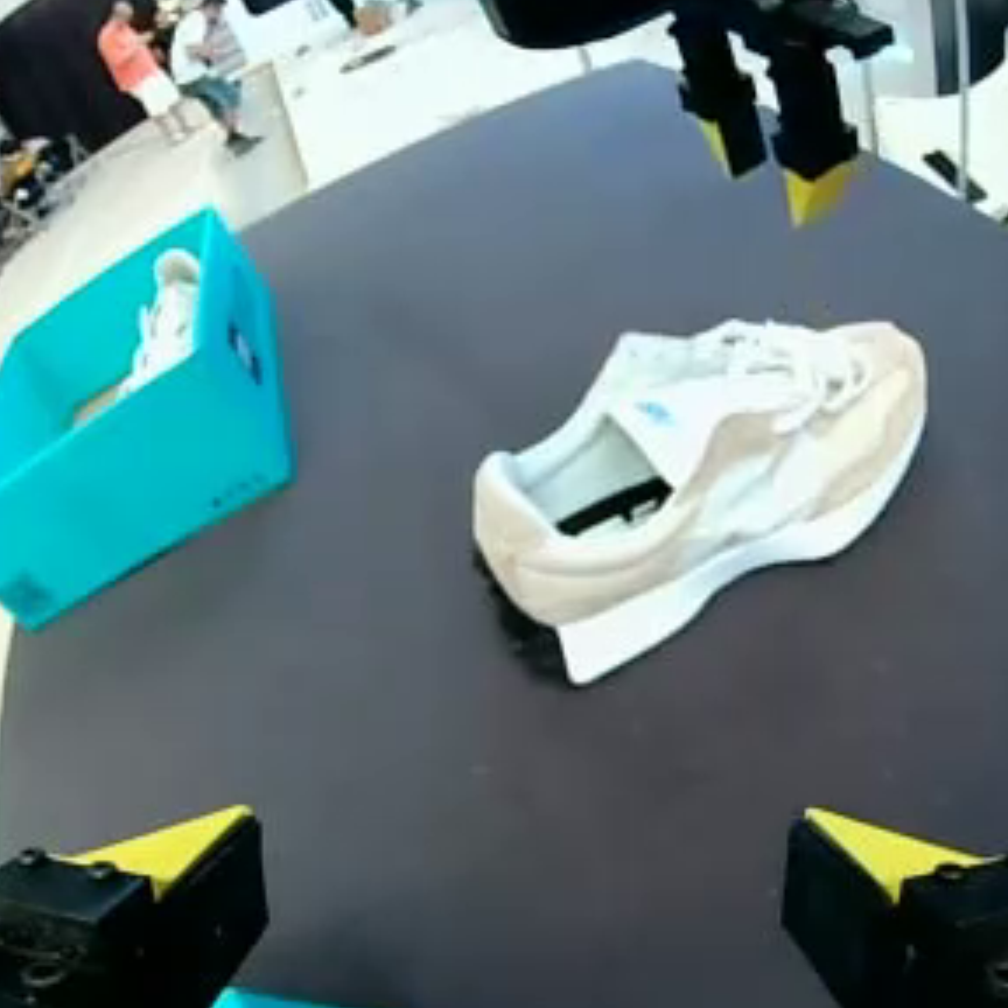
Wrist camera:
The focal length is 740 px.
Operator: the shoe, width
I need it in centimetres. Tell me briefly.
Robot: Roughly 13.8cm.
